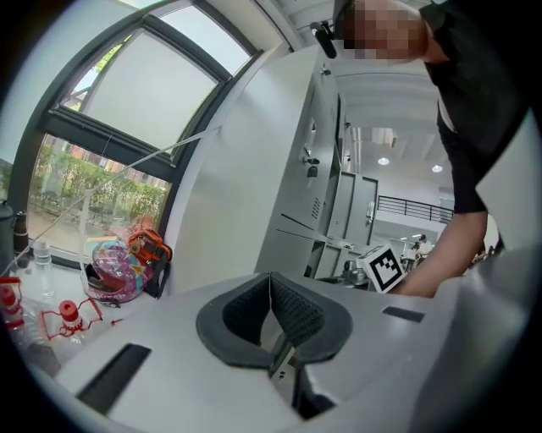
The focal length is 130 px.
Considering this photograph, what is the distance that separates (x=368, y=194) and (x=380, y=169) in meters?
6.606

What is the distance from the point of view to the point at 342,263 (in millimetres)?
645

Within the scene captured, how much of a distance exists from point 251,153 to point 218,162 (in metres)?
0.162

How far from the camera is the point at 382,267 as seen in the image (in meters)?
0.155

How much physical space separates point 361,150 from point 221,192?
6.497m

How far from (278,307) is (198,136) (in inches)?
24.56

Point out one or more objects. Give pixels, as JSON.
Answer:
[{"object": "arched window", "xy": [136, 111]}]

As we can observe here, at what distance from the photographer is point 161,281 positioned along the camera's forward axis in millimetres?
429

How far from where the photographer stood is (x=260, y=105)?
1.187ft

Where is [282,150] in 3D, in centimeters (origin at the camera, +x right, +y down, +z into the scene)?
(2.6, -13.1, 24.7)

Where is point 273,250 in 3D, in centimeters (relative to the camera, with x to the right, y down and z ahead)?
(0.6, 7.5, 24.6)

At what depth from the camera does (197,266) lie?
322 mm

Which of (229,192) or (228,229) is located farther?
(229,192)

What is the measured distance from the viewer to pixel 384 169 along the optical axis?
4.692 meters

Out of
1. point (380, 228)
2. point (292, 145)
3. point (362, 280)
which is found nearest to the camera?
point (362, 280)

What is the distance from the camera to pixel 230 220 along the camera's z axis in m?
0.282

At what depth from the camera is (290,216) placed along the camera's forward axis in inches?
10.92

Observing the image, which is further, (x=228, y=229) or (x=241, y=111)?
(x=241, y=111)
